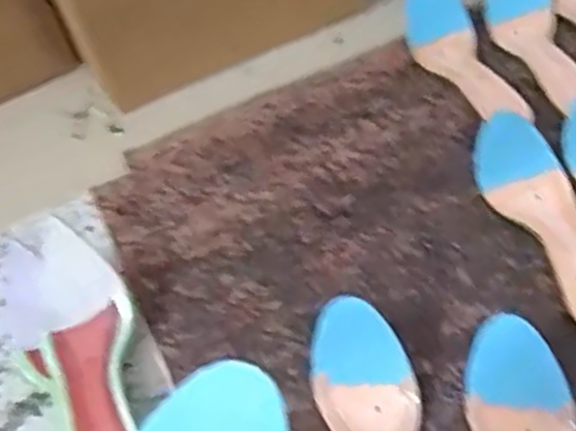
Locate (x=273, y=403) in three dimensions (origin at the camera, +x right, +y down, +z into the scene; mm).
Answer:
(-6, 82, 346)

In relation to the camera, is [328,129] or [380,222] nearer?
[380,222]

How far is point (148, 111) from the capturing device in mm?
907

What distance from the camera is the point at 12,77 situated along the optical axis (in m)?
0.962

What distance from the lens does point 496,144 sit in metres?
0.690

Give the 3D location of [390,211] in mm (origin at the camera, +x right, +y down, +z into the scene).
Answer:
(98, -4, 729)

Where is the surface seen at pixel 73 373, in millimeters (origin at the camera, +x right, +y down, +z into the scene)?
(-172, 128, 663)

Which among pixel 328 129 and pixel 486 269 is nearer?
pixel 486 269

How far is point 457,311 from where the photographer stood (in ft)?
2.083

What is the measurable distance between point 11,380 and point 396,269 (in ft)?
1.112

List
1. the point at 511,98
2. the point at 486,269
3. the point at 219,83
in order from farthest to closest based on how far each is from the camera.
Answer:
the point at 219,83
the point at 511,98
the point at 486,269

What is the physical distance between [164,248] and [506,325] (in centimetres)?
33.7

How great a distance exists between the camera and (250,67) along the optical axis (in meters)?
0.923

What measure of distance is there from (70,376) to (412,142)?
0.392m

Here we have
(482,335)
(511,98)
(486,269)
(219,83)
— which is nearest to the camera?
(482,335)

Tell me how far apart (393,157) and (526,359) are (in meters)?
0.276

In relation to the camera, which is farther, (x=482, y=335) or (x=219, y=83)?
(x=219, y=83)

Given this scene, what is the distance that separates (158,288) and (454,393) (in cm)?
28.1

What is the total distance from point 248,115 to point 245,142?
0.039 meters

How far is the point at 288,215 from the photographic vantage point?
0.747m

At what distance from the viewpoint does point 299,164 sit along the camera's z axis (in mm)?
793

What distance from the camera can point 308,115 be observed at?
0.834m

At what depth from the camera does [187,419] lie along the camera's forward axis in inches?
13.85
